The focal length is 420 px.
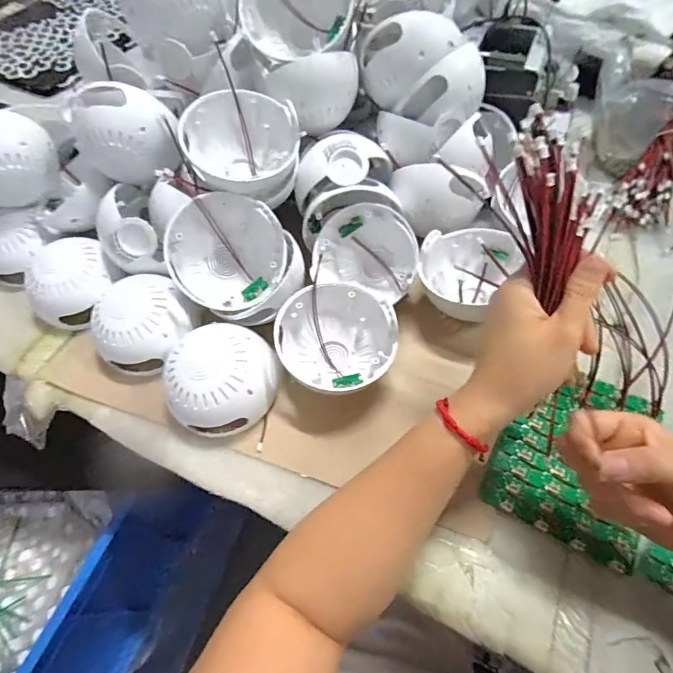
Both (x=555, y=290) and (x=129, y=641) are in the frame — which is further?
(x=129, y=641)

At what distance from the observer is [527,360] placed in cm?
27.4

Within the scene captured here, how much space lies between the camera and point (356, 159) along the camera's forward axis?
43.4cm

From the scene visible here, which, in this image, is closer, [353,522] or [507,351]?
[507,351]

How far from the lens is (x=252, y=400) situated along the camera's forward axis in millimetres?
400

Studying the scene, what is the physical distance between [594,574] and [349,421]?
23.8 cm

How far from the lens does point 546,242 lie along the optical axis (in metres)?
0.269

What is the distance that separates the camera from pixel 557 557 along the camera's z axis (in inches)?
13.44

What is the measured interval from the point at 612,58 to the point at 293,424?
2.015 feet

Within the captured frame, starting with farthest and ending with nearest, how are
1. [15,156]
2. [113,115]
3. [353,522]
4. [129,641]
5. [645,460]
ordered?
[129,641]
[15,156]
[113,115]
[353,522]
[645,460]

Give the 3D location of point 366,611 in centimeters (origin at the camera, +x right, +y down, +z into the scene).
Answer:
(2.3, 21.2, 32.3)

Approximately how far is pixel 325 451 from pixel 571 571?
0.227 meters

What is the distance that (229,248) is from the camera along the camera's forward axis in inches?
18.36

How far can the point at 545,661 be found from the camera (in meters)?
0.315

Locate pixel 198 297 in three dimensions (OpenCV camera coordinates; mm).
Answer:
(-144, -41, 436)

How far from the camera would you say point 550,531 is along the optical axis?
349mm

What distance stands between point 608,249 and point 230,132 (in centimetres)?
46.1

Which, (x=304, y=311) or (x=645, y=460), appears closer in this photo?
(x=645, y=460)

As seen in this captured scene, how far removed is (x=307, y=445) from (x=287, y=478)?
3.7cm

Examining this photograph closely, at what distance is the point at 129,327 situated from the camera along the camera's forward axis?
16.72 inches

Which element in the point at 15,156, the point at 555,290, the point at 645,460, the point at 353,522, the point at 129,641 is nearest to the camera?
the point at 645,460

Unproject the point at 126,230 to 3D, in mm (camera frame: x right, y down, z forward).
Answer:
(-223, -113, 444)

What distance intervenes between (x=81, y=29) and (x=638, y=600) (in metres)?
0.720
